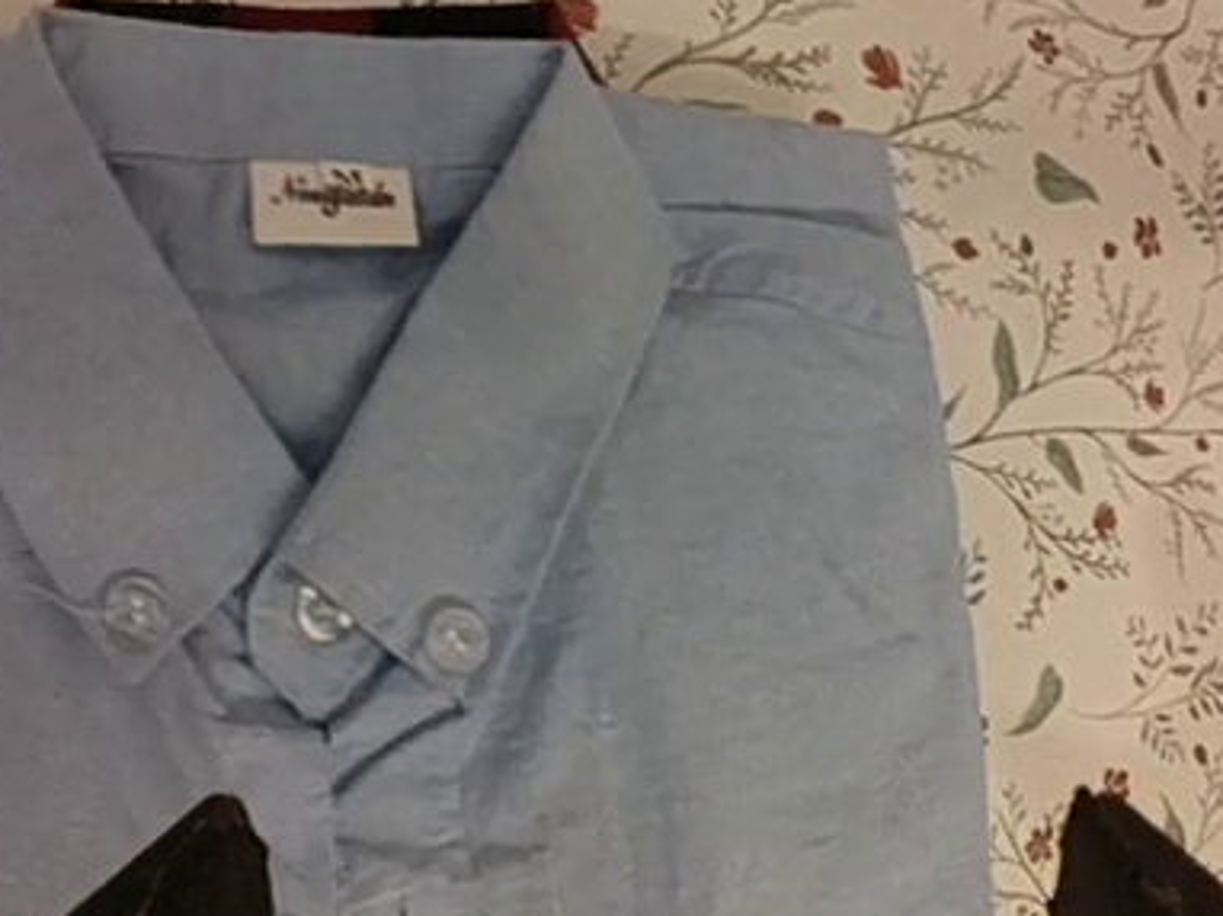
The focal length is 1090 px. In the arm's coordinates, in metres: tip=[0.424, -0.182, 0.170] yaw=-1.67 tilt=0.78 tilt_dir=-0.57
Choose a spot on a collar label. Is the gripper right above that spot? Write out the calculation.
Collar label: at (334, 203)
Where the gripper would land: (428, 716)
Gap right in the picture ≈ -0.021 m
Gap up in the picture ≈ 0.097 m
Picture right, in the arm's axes = (cos(yaw), sin(yaw)) = (cos(-1.67), sin(-1.67)) = (-0.099, -0.995)
Picture up, in the arm's axes = (-sin(yaw), cos(yaw)) = (0.995, -0.099)
Move = gap right × picture right + gap up × picture up = -0.021 × (-0.099, -0.995) + 0.097 × (0.995, -0.099) = (0.099, 0.011) m
New position = tip + move = (0.424, -0.182) + (0.099, 0.011) = (0.523, -0.171) m
Length of the move = √(0.099² + 0.011²) = 0.100 m
Lined up (within 0.02 m)? 0.100 ≥ 0.02, so no
